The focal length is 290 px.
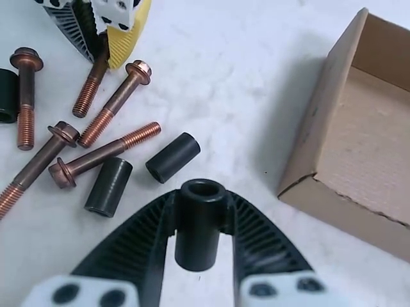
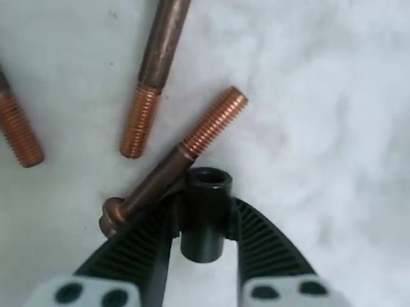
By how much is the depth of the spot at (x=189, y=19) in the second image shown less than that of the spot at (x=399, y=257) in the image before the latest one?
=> 8.9 cm
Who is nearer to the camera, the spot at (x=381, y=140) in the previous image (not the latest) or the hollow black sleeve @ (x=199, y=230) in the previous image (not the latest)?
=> the hollow black sleeve @ (x=199, y=230) in the previous image (not the latest)
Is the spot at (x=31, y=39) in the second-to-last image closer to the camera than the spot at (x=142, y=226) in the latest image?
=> no
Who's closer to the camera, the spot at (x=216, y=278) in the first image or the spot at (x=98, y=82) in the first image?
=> the spot at (x=216, y=278) in the first image
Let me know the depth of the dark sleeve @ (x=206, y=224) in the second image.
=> 12.0 cm
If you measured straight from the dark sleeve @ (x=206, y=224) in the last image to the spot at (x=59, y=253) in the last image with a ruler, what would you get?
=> 8.5 cm
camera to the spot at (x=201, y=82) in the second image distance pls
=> 11.7 cm
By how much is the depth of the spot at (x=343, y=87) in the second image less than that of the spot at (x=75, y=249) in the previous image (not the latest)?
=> 5.7 cm
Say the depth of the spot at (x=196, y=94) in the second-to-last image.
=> 22.7 cm
